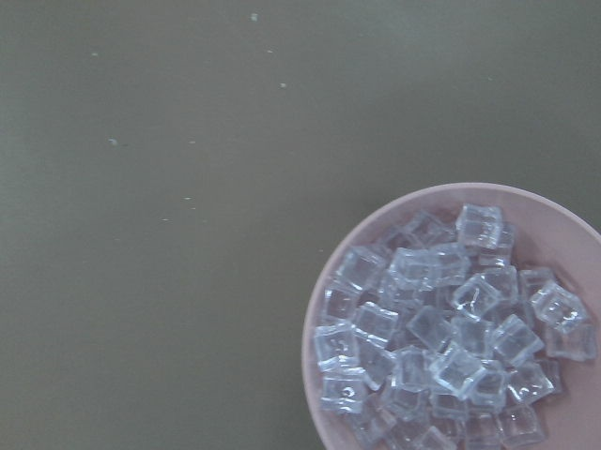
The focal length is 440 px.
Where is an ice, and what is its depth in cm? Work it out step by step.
Location: (560, 308)
Edge pixels: (545, 322), (573, 293)
Apparent span = √((573 - 545)² + (322 - 293)²) = 40 px
Physical span ≈ 2.6 cm
Distance from the camera = focal length · physical span / apparent span = 440 · 2.6 / 40 = 28.6 cm
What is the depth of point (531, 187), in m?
0.35
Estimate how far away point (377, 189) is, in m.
0.36
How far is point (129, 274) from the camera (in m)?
0.36
